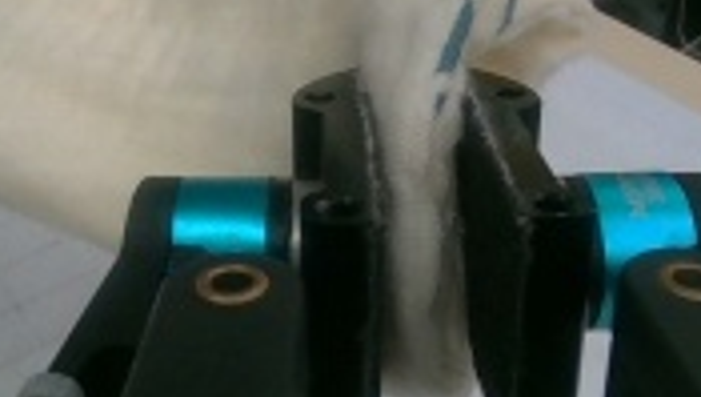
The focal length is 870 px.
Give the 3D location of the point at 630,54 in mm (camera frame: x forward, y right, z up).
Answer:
(445, 143, 74)

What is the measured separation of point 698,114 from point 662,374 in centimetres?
36.0

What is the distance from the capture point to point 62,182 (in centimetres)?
14.6

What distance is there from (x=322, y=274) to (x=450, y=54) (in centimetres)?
3.3

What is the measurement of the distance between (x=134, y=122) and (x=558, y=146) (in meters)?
0.255

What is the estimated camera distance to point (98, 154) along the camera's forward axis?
5.71 inches

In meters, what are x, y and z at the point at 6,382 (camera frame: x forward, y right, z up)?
(0.259, -0.102, -0.054)

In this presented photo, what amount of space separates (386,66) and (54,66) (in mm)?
77

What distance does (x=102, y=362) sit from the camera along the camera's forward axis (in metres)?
0.069

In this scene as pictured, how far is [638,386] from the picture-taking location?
0.069 m

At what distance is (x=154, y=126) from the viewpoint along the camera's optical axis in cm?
14.3

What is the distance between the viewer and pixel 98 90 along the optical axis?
0.479ft

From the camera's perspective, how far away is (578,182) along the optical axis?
8.1 cm

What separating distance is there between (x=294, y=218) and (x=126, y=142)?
0.234 ft

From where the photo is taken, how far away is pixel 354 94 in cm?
9.9

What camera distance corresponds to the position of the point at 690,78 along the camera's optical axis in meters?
0.431

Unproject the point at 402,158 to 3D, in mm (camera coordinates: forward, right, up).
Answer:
(94, 6, 4)
